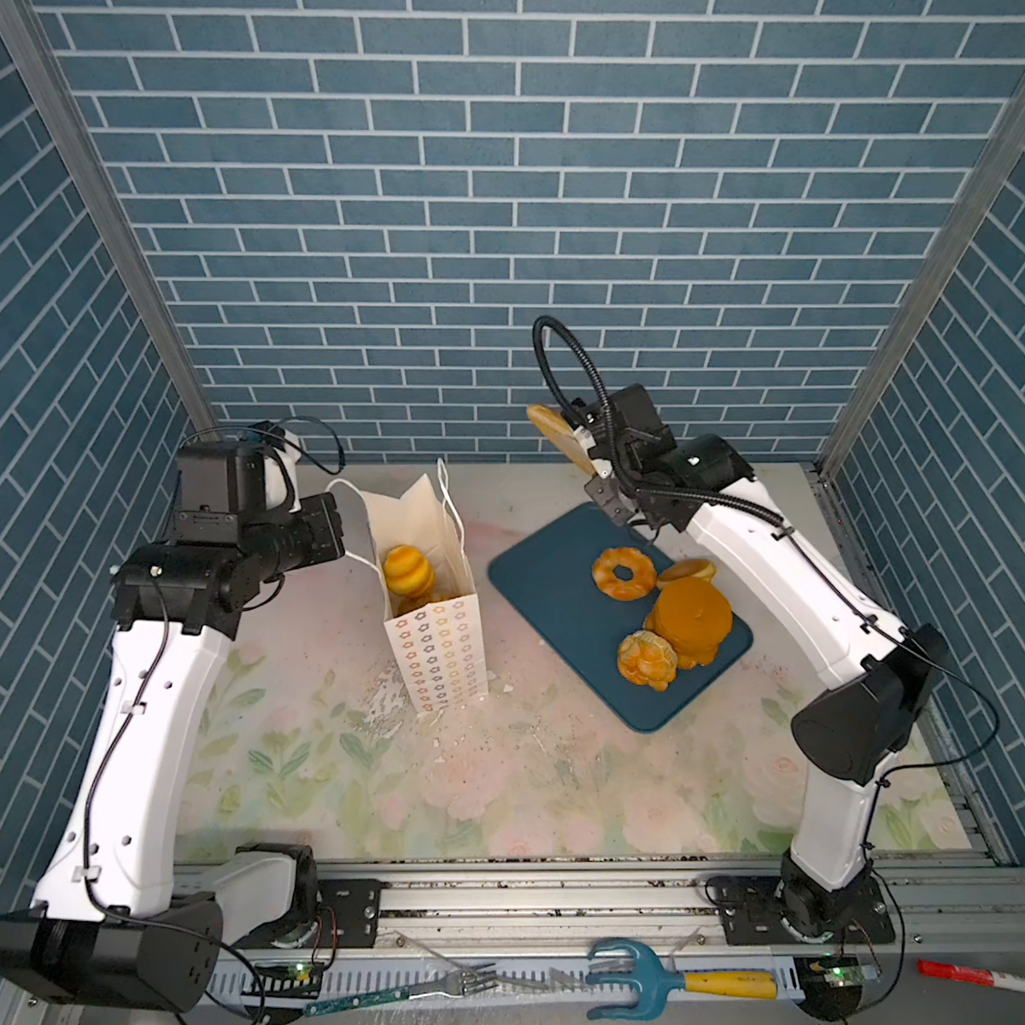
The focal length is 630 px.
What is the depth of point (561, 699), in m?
0.934
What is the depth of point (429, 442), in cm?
124.6
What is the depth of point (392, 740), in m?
0.897
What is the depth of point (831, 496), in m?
1.272
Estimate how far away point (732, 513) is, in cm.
53.2
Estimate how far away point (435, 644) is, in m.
0.776
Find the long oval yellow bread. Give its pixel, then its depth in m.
(409, 577), 0.897 m
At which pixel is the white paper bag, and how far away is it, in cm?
(432, 606), 72.4 cm
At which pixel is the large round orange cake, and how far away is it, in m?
(694, 615), 0.923 m
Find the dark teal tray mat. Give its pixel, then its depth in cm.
(549, 573), 106.9 cm
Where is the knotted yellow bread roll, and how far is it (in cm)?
(647, 658), 89.3 cm
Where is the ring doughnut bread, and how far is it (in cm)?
(645, 574), 104.7 cm
